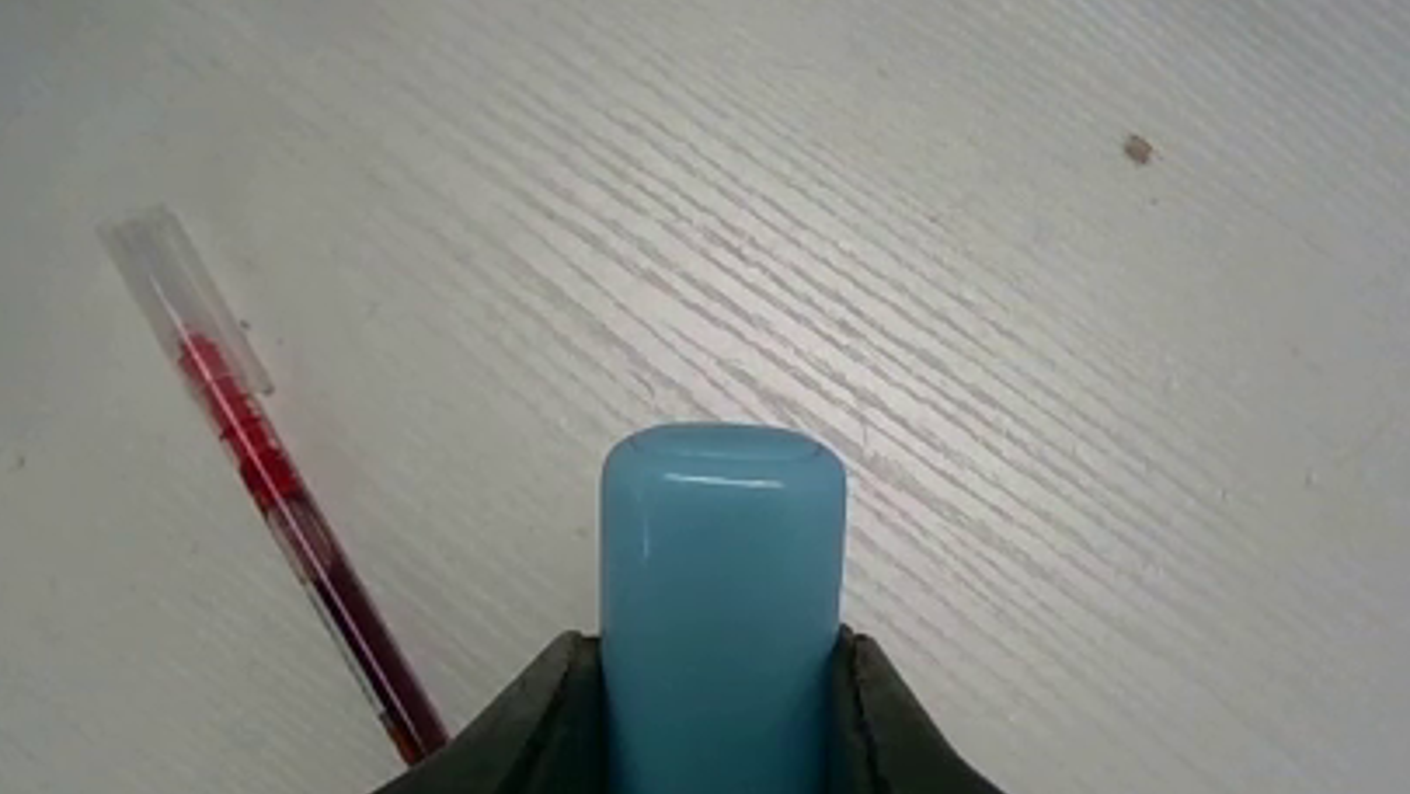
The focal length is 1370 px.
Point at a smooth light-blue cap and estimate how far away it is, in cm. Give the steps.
Pixel: (718, 513)
Edges: (604, 633), (837, 633)
Span in pixels = 837 - 604 = 233 px
Actual span ≈ 2.3 cm
Depth = focal length · actual span / span in pixels = 1370 · 2.3 / 233 = 13.5 cm
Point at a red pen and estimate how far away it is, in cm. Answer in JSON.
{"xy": [154, 252], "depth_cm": 27.9}
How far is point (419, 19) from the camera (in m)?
0.282
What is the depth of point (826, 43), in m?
0.282
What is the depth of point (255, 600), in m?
0.276
